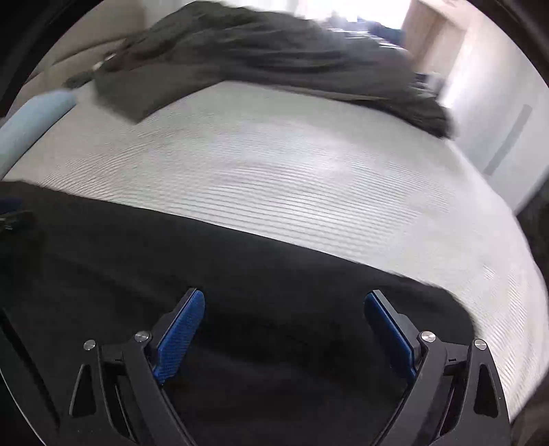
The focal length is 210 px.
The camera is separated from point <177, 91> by 36.3 cm.
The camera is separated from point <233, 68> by 43.6 cm.
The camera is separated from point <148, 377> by 4.5 cm.
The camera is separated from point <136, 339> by 6.2 cm.
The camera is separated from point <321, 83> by 46.7 cm.
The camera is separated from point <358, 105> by 49.4 cm.
